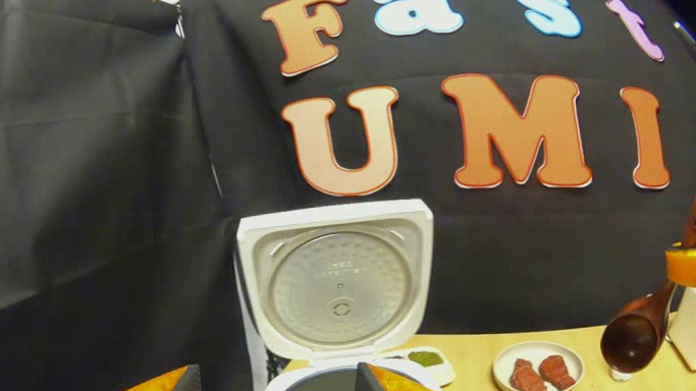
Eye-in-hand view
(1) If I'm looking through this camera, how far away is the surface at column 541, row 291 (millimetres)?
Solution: About 706 mm.
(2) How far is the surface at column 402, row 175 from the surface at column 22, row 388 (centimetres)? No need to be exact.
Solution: About 102 cm.
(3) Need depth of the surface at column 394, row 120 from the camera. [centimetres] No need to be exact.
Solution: About 80 cm.
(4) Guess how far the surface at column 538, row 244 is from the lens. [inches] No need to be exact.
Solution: About 28 in.
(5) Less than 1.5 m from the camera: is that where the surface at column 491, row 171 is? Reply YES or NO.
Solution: YES.
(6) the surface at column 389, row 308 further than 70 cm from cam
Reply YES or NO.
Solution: NO.
